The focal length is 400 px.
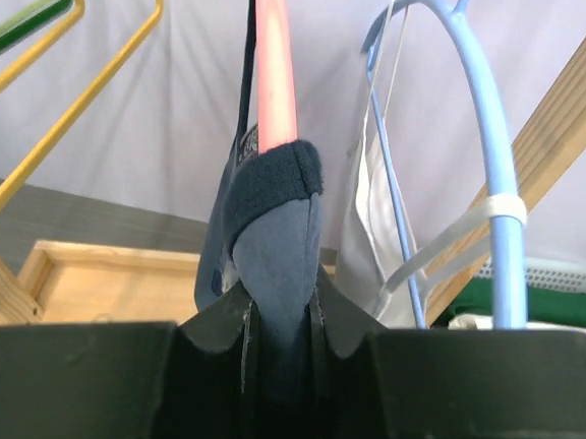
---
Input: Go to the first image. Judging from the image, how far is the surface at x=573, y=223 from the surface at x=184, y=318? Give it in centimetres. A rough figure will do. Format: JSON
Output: {"result_cm": 60}
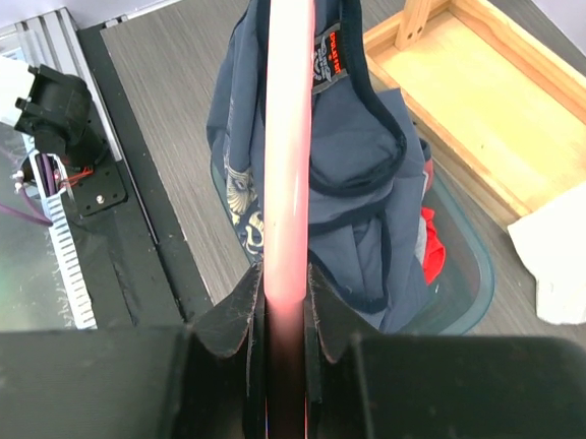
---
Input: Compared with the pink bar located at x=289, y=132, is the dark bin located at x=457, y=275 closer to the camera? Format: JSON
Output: {"result": false}
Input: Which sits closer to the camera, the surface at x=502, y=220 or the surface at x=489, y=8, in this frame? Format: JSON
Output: {"result": "surface at x=502, y=220"}
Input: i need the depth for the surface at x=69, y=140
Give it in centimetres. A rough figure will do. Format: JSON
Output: {"result_cm": 49}
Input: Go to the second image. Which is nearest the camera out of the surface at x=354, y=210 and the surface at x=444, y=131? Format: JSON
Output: {"result": "surface at x=354, y=210"}
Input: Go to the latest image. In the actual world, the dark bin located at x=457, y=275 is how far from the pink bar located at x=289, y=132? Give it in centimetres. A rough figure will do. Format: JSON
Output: {"result_cm": 44}
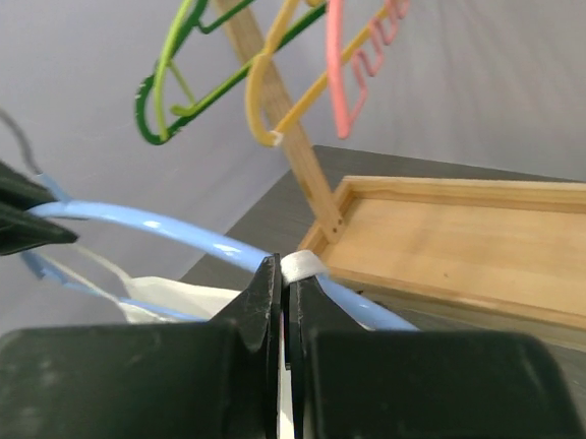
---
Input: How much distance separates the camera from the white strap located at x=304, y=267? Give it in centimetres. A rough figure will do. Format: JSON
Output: {"result_cm": 13}
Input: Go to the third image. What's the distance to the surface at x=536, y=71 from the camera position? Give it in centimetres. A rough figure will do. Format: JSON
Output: {"result_cm": 56}
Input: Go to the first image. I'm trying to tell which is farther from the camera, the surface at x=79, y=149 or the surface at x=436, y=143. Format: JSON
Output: {"result": "surface at x=79, y=149"}
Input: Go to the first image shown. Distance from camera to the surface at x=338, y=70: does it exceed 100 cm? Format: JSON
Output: {"result": false}
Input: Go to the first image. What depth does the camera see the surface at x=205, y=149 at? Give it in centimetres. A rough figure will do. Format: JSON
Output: {"result_cm": 59}
